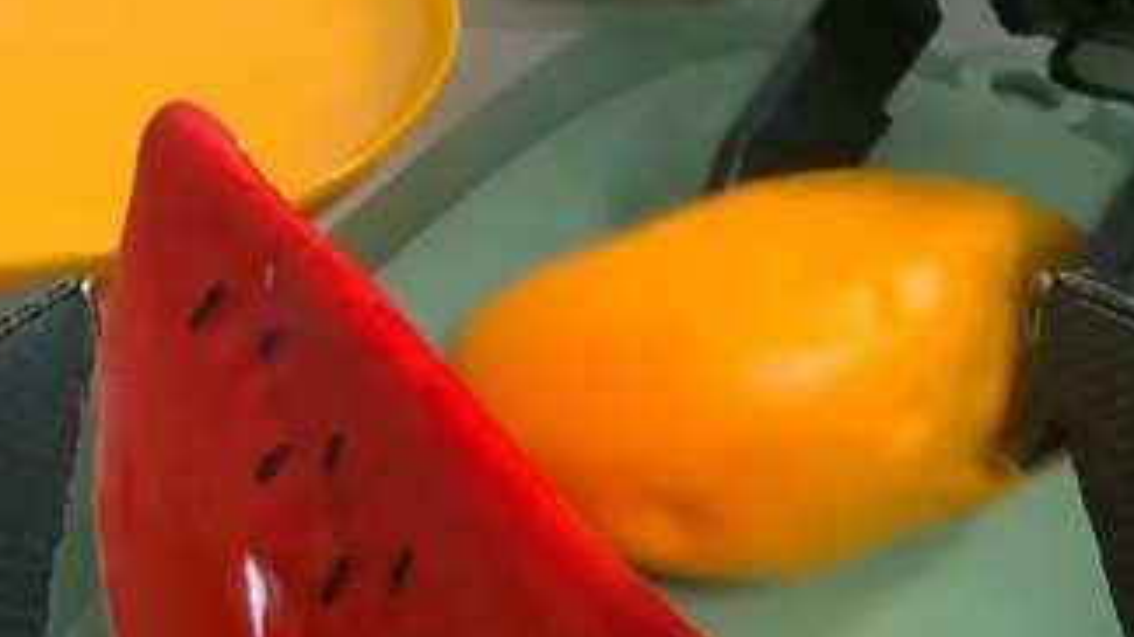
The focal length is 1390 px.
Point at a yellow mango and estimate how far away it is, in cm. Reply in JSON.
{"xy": [768, 386], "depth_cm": 19.4}
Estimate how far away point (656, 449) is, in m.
0.195
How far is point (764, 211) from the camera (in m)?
0.219
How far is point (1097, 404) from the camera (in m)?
0.093
